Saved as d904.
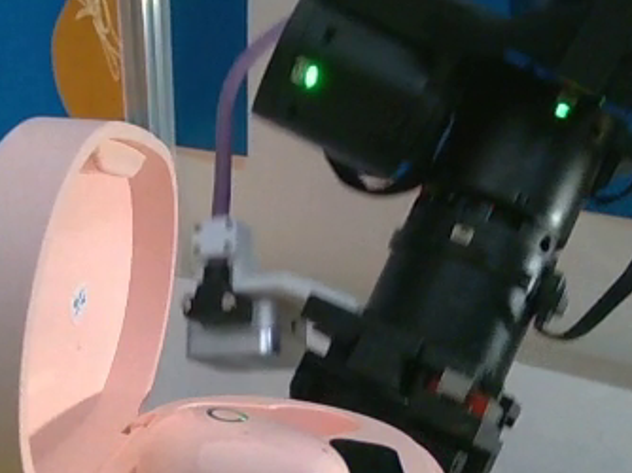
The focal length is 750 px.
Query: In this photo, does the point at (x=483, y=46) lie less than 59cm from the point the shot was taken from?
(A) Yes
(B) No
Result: A
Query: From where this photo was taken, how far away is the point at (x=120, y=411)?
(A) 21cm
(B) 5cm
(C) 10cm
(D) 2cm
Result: C
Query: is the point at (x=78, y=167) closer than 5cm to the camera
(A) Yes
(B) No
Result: B
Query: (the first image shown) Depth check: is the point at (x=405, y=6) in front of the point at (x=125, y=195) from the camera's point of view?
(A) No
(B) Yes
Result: A
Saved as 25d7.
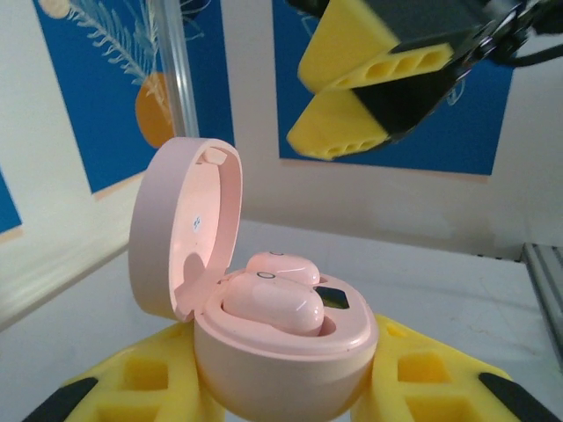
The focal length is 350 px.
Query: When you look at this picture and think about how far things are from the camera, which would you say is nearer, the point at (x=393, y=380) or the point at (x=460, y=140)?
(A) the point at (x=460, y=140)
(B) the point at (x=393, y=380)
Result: B
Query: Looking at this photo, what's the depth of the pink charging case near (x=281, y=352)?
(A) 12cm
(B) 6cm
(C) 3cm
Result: B
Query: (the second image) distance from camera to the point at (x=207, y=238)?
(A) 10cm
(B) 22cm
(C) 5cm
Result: A
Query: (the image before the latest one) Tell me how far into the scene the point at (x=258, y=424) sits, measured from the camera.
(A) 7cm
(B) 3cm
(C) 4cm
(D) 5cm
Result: A
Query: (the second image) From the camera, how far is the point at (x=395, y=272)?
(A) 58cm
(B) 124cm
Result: A
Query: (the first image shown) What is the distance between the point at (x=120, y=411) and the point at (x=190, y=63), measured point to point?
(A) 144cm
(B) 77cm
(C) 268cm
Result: B
